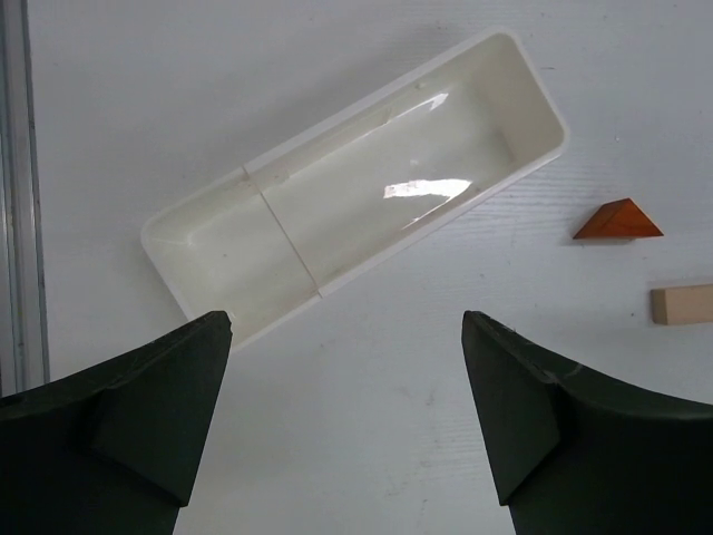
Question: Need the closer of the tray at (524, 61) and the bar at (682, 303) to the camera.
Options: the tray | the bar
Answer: the tray

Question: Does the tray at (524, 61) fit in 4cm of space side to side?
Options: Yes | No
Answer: No

